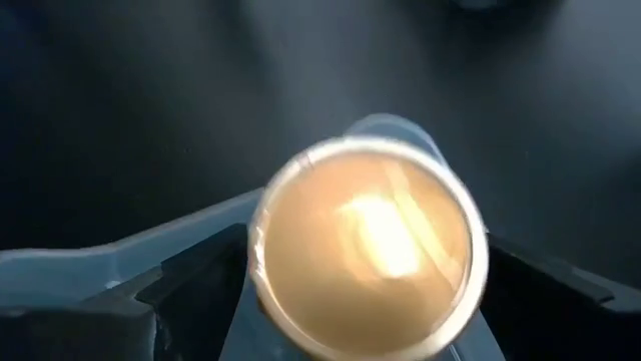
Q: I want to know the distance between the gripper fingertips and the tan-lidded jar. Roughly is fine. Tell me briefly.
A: 3 centimeters from the fingertips.
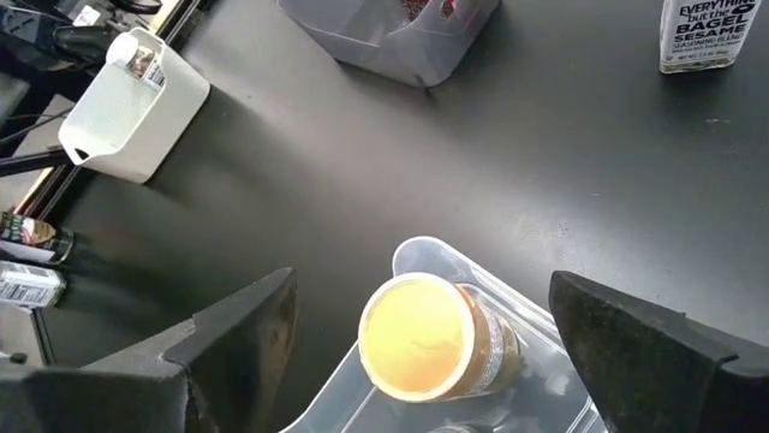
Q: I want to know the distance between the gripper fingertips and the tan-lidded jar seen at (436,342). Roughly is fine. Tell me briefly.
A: 7 centimeters from the fingertips.
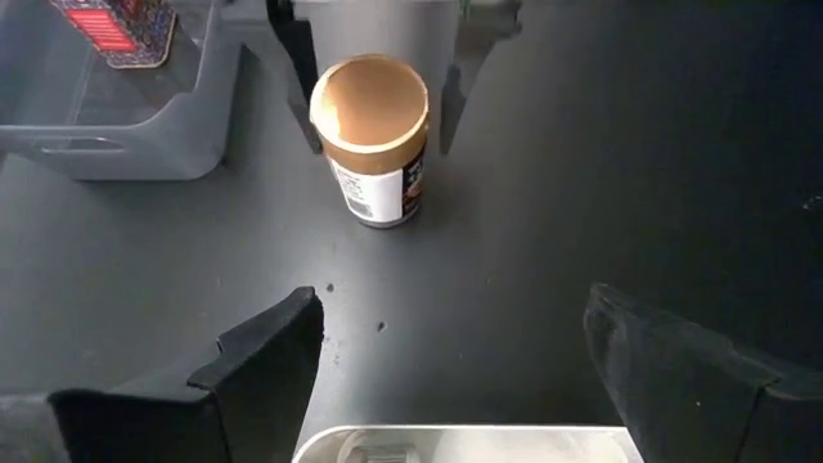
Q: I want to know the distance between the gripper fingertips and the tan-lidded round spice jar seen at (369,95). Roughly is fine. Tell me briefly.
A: 13 centimeters from the fingertips.
